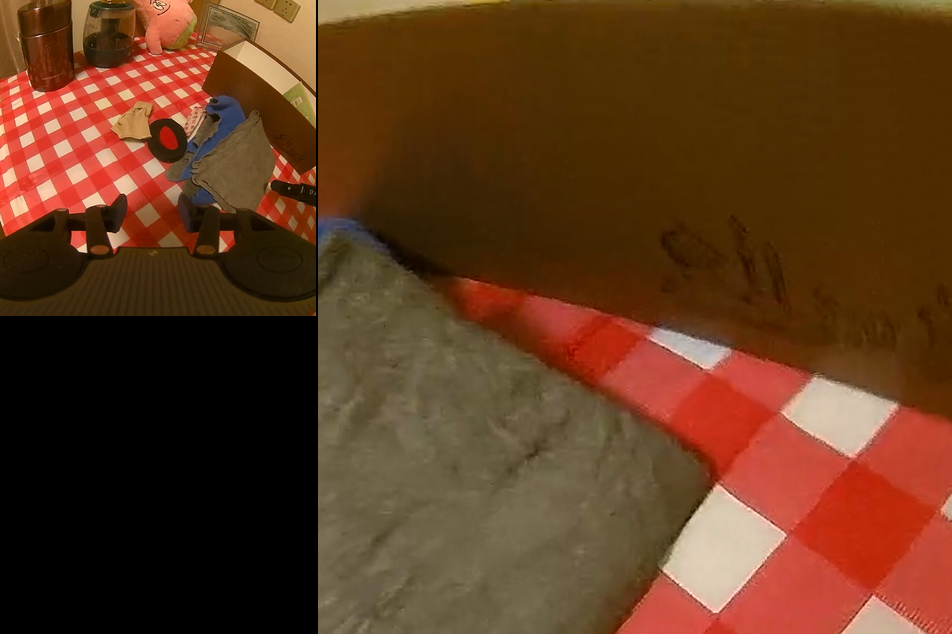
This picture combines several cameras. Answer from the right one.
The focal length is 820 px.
Query: Compare pixel (951,598) with the open brown box near (687,197): which one is closer to the camera? Reply in plain English.
Result: It looks like pixel (951,598) is nearer.
Query: distance from the grey cloth near (375,511) to pixel (951,598)? Reply in plain English.
Result: approx 14.5 centimetres
Query: Between the grey cloth near (375,511) and pixel (923,19), which is further from where the shot was taken? Reply in plain English.
Result: The grey cloth near (375,511) lies farther out.
Query: Tell me the distance between the camera and pixel (555,202). Reply in plain English.
Result: Around 24.0 centimetres.
Query: i need the depth for pixel (846,45)
Reply in plain English.
Result: 14.3 centimetres.
Query: Distance of pixel (447,621) from the lens? Reply in plain English.
Result: Depth: 18.8 centimetres.
Query: Need the farther of pixel (859,187) and pixel (790,304) from the camera. Reply in plain English.
Result: It would be pixel (790,304).
